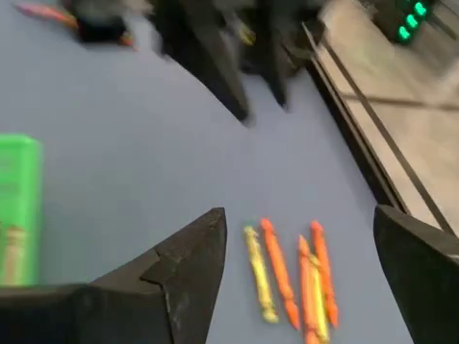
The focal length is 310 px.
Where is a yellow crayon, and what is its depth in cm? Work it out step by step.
Location: (257, 262)
Endpoints: (248, 225), (271, 322)
Size in the image = √((271 - 248)² + (322 - 225)²) = 100 px
Physical size ≈ 8.1 cm
Depth = focal length × physical size / size in the image = 310 × 8.1 / 100 = 25.1 cm
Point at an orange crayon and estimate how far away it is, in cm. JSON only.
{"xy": [317, 227], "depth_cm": 30.4}
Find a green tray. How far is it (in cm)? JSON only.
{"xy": [0, 155], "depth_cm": 20.5}
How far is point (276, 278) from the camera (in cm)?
26.0
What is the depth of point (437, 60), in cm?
307.1
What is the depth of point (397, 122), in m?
2.119
